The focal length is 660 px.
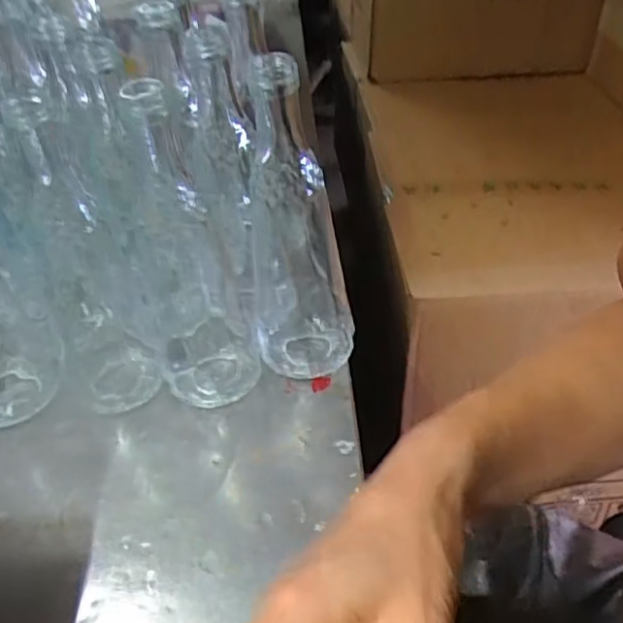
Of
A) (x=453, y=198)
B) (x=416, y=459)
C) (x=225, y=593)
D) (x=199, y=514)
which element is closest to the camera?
(x=416, y=459)

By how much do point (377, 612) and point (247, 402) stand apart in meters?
0.24

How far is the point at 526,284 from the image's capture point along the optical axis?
0.64m

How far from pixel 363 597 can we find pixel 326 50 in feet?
6.31

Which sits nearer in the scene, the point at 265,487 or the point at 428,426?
the point at 428,426

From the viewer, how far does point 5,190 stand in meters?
0.45

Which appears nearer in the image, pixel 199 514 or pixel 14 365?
pixel 199 514

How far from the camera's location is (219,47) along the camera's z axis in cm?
38.7

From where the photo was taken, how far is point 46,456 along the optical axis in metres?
0.44

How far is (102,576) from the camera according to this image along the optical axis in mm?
370

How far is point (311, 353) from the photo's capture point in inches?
18.61

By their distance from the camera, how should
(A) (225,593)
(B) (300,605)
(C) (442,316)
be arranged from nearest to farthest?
1. (B) (300,605)
2. (A) (225,593)
3. (C) (442,316)

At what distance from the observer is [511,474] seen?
29.4 centimetres

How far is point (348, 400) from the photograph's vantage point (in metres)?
0.45

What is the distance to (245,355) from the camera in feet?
1.54

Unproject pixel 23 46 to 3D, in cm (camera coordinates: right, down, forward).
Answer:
(-20.0, -18.5, 45.7)

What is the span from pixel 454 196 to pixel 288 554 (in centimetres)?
51.8

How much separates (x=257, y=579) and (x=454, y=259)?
418mm

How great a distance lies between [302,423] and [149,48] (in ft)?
0.90

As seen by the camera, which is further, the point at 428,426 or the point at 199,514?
the point at 199,514

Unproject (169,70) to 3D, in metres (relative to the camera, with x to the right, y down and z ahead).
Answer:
(-0.098, -0.166, 0.451)

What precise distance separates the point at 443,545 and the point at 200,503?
0.651ft

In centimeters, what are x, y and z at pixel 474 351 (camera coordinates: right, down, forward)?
(17.0, 4.2, 68.9)
